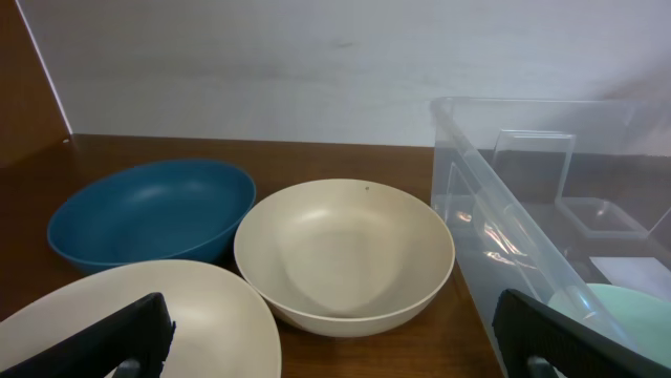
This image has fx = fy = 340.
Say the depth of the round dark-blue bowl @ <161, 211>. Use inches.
roughly 16.9 in

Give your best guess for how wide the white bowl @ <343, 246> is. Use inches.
roughly 7.4 in

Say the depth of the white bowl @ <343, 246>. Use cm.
roughly 37.8 cm

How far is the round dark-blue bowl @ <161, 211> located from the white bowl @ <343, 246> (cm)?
roughly 23.7 cm

